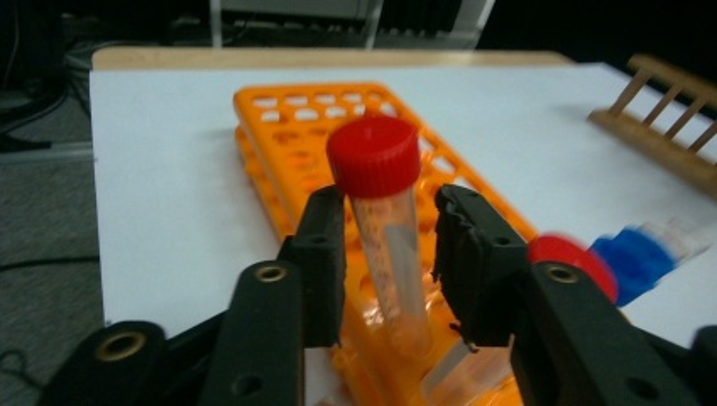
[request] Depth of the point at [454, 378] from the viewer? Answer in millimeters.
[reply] 115 mm
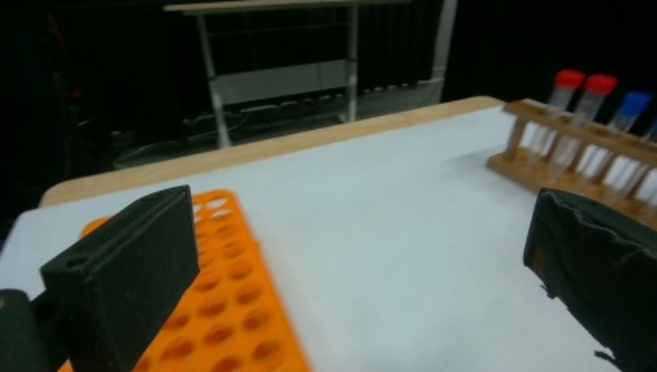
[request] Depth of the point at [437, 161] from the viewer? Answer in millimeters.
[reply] 452 mm
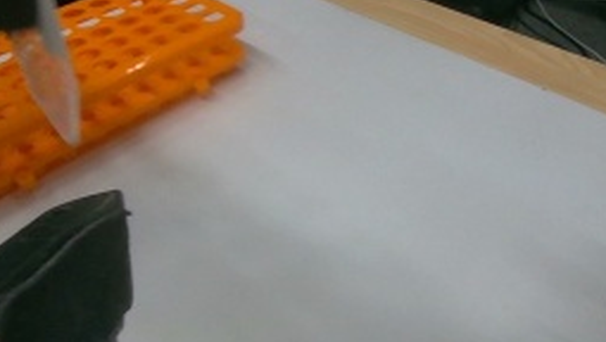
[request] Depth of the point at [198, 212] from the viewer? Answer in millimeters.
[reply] 312 mm
